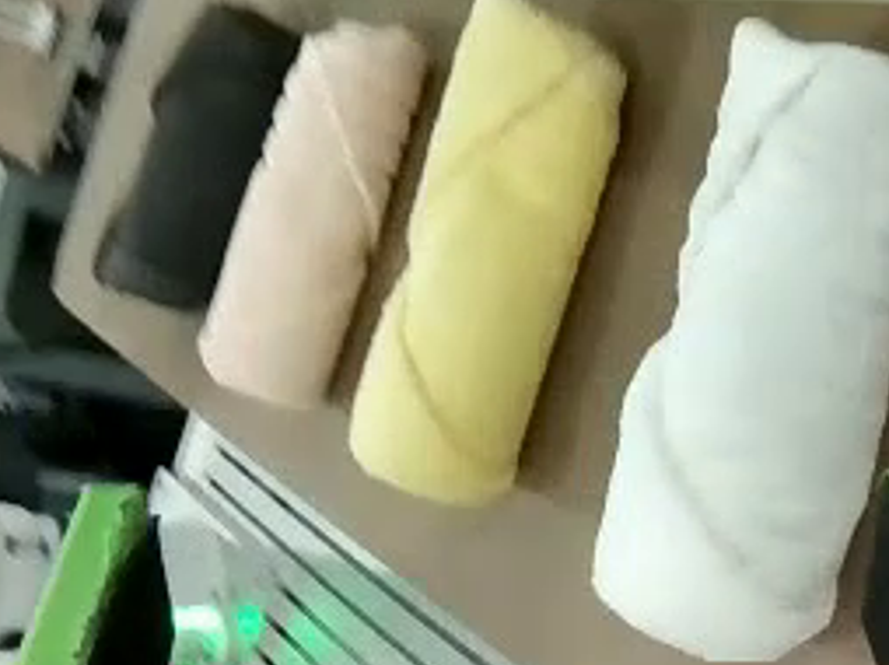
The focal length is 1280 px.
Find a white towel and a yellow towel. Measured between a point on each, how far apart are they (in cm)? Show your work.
White towel: pixel (761, 400), depth ≈ 39.6 cm
Yellow towel: pixel (526, 113), depth ≈ 53.5 cm
Difference in the image plane ≈ 12.4 cm
Depth difference = 53.5 − 39.6 = 13.9 cm
Distance = √(difference in the image plane² + depth difference²) = √(12.4² + 13.9²) = 18.6 cm
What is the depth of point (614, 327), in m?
0.547
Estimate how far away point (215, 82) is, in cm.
79.3
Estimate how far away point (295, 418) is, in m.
0.720
